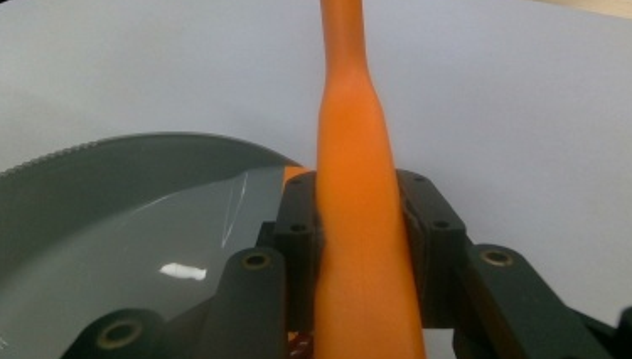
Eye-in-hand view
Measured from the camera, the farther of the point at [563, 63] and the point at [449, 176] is the point at [563, 63].
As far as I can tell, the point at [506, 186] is 0.176 m from the camera.
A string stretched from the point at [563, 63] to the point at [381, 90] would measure 0.126 m.
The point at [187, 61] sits 0.268 m from the camera.
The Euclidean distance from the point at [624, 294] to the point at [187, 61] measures 0.281 m.
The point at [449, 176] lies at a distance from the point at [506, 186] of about 0.027 m.
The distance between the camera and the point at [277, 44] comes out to 0.276 m.
